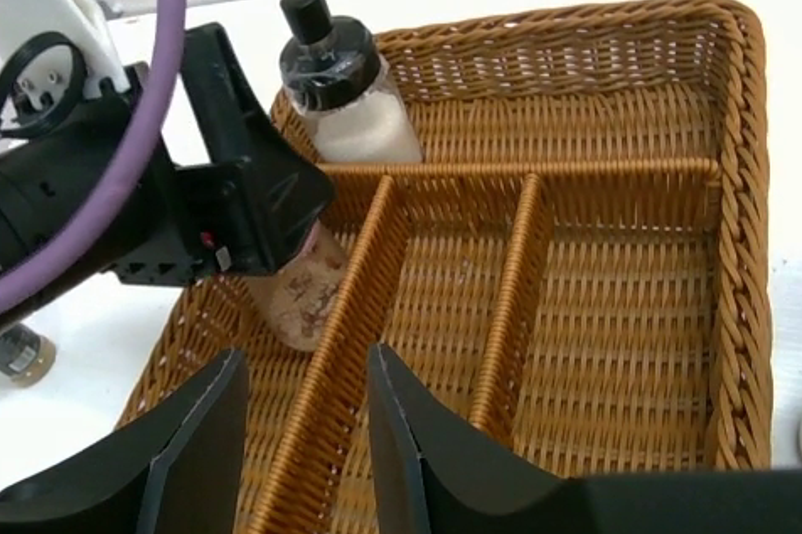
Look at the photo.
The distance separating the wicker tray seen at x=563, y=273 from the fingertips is 254 millimetres.
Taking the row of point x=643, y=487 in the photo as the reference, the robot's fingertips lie above it.
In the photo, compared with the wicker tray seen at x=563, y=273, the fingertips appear lower.
